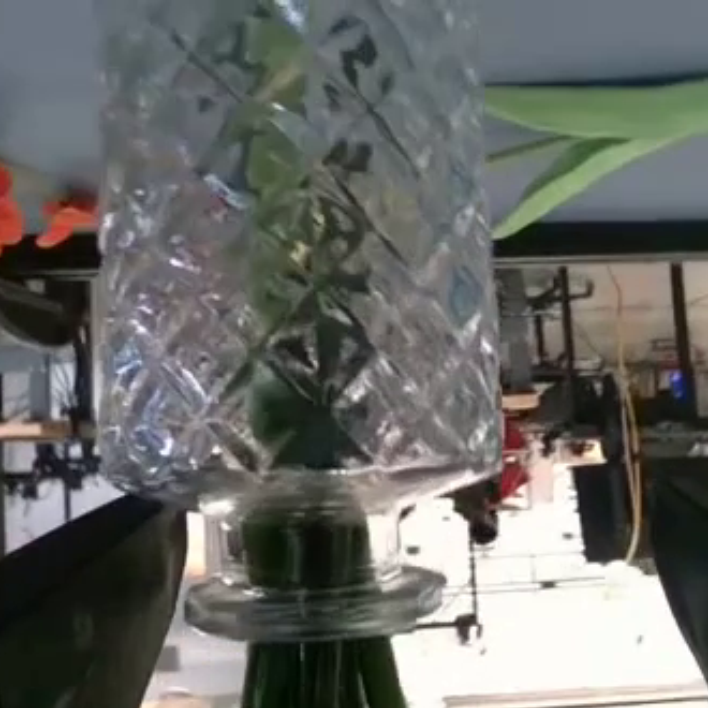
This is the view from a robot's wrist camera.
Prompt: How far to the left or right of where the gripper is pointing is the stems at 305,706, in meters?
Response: 0.017 meters to the left

